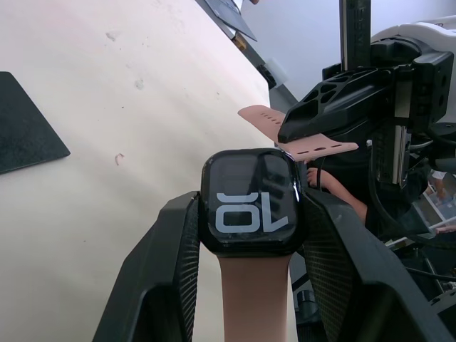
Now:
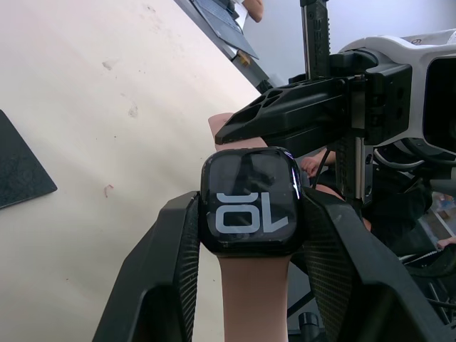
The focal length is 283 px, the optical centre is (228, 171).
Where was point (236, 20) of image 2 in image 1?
[233, 0]
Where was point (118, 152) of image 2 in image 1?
[127, 122]
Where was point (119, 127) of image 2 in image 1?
[126, 98]
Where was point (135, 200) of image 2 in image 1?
[146, 170]
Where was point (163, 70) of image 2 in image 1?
[166, 45]
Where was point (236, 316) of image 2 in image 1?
moved
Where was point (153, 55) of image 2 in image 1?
[155, 29]
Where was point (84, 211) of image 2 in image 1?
[97, 178]
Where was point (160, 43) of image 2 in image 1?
[162, 18]
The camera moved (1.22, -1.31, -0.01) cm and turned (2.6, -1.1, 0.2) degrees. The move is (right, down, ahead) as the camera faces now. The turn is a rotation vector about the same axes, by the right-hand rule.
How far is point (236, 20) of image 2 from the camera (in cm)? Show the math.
Match in image 1: (233, 0)
Lens distortion: small
Without the rotation = (233, 0) rotated by (-2.6, 1.1, -0.2) degrees = (238, 17)
Parallax in y = 17 - 20 = -3 px, too small to triangulate
Depth ≈ 104.6 cm
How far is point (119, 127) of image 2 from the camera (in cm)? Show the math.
Match in image 1: (126, 98)
Lens distortion: small
Without the rotation = (126, 98) rotated by (-2.6, 1.1, -0.2) degrees = (133, 112)
Parallax in y = 112 - 127 = -15 px
Pixels from centre = 112 - 171 = -59 px
Depth = (focal length · move down - pixels from centre · move ahead) / parallax = (283 · (-1.31) - (-59) · (-0.01)) / (-15) = (-370.73 - 0.59) / (-15) = -371.32 / (-15) = 24.8 cm
